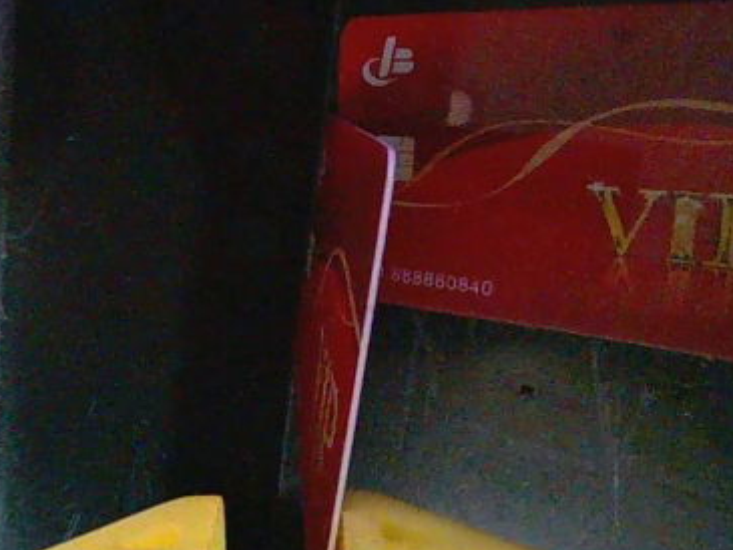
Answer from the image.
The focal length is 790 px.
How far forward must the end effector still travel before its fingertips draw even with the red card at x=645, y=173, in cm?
4.6 centimeters
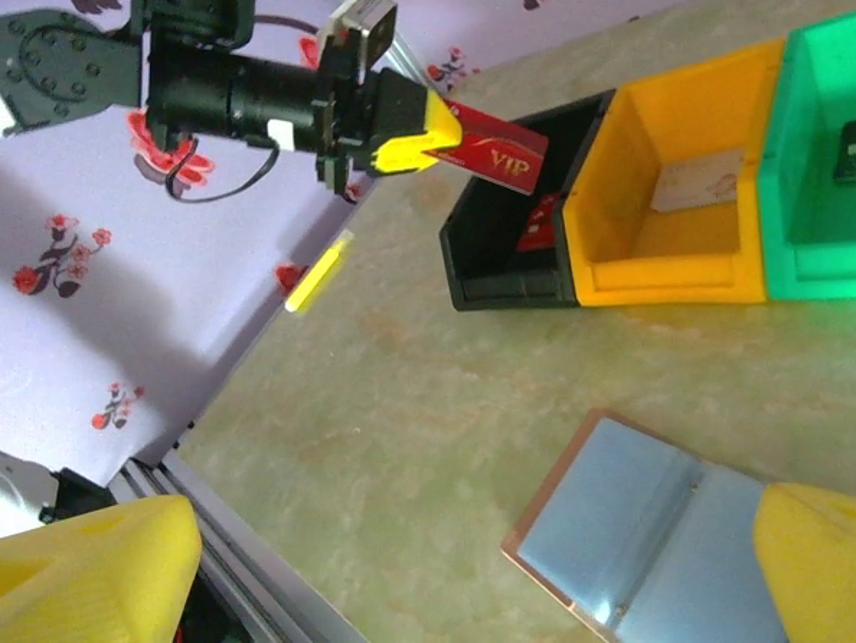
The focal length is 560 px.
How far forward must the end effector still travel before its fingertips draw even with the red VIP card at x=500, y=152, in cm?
34.7 centimeters
